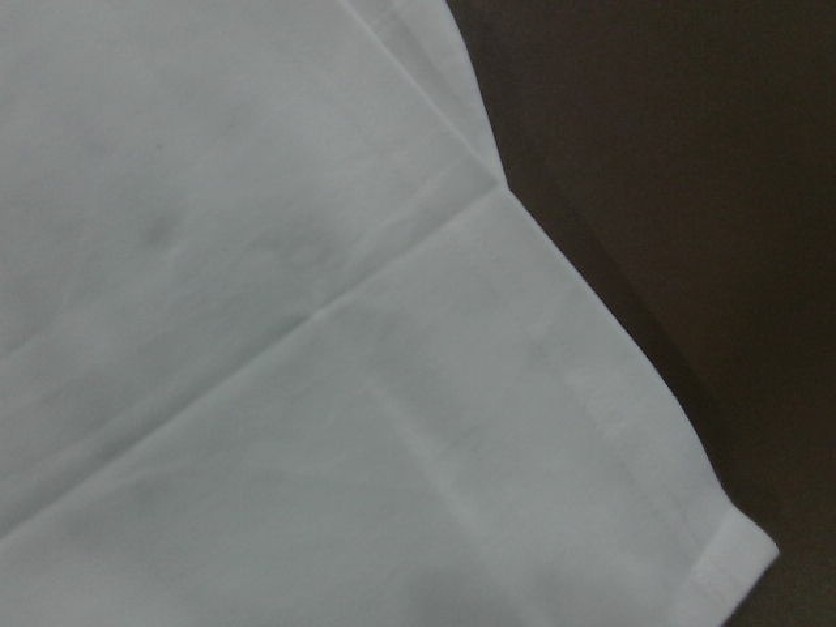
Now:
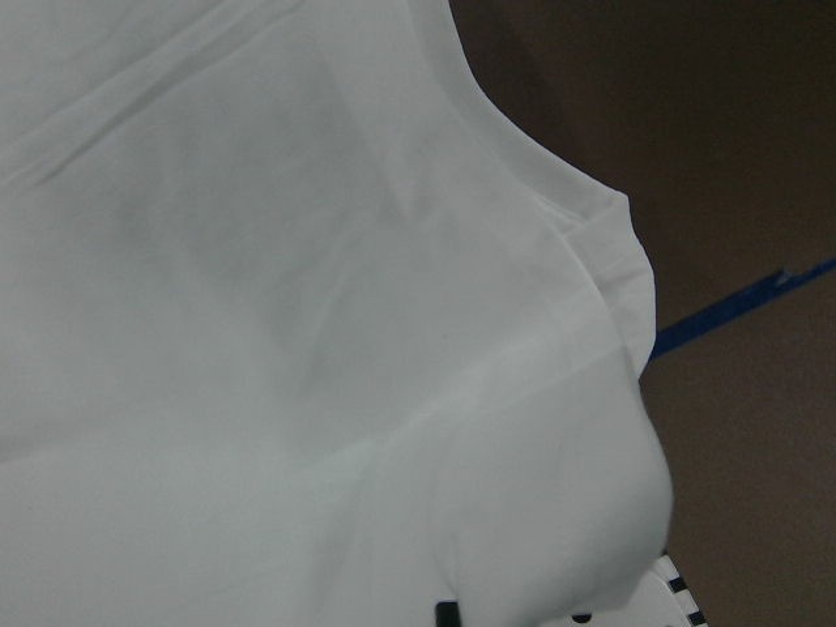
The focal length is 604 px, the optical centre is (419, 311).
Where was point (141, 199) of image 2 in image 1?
out of view
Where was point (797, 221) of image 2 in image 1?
out of view
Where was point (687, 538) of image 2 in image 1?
out of view
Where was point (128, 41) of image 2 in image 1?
out of view
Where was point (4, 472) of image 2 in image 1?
out of view
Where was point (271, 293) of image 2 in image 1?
out of view
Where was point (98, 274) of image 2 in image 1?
out of view
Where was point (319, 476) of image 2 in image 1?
out of view
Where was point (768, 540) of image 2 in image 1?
out of view
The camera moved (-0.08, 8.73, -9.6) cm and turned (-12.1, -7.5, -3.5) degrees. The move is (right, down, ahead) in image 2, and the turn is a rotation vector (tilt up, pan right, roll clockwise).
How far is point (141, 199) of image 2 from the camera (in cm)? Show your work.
Same point in image 1: out of view, so can't triangulate
Estimated depth ≈ 30.0 cm
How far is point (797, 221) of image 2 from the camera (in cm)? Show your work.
Same point in image 1: out of view, so can't triangulate
Estimated depth ≈ 25.6 cm
